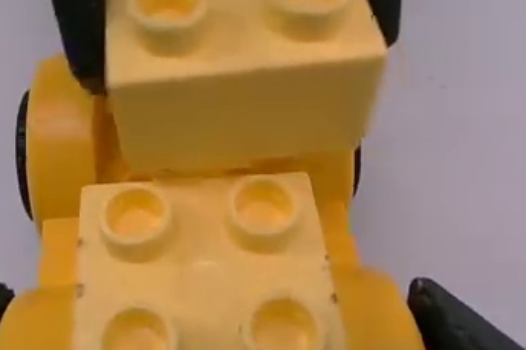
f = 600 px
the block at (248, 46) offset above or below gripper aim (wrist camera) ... Up by 5 centimeters.
